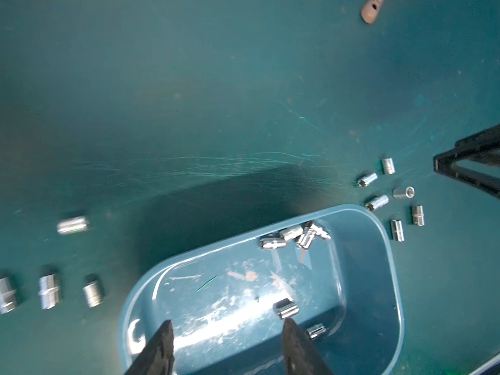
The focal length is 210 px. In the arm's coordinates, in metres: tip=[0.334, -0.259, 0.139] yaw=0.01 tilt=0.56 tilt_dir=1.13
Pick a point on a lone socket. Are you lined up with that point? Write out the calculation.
Lone socket: at (287, 308)
Going straight down, the gripper lands at: (197, 252)
Offset right in the image ≈ 0.101 m
Offset up in the image ≈ -0.066 m
Image right, in the arm's axes = (cos(yaw), sin(yaw)) = (cos(0.01), sin(0.01)) = (1.000, 0.010)
Image up, in the arm's axes = (-sin(yaw), cos(yaw)) = (-0.010, 1.000)
Move = offset right * image right + offset up * image up = 0.101 * (1.000, 0.010) + (-0.066) * (-0.010, 1.000) = (0.102, -0.065) m
Goal = tip + move = (0.334, -0.259) + (0.102, -0.065) = (0.436, -0.324) m
Distance to move = sqrt(0.102^2 + (-0.065)^2) = 0.121 m
Lined up (within 0.02 m)? 0.121 >= 0.02, so no
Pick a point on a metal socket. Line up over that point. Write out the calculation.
Metal socket: at (316, 331)
Going straight down, the gripper lands at: (197, 252)
Offset right in the image ≈ 0.137 m
Offset up in the image ≈ -0.093 m
Image right, in the arm's axes = (cos(yaw), sin(yaw)) = (cos(0.01), sin(0.01)) = (1.000, 0.010)
Image up, in the arm's axes = (-sin(yaw), cos(yaw)) = (-0.010, 1.000)
Move = offset right * image right + offset up * image up = 0.137 * (1.000, 0.010) + (-0.093) * (-0.010, 1.000) = (0.138, -0.092) m
Goal = tip + move = (0.334, -0.259) + (0.138, -0.092) = (0.472, -0.351) m
Distance to move = sqrt(0.138^2 + (-0.092)^2) = 0.166 m
Lined up before moving (within 0.02 m)? 0.166 >= 0.02, so no
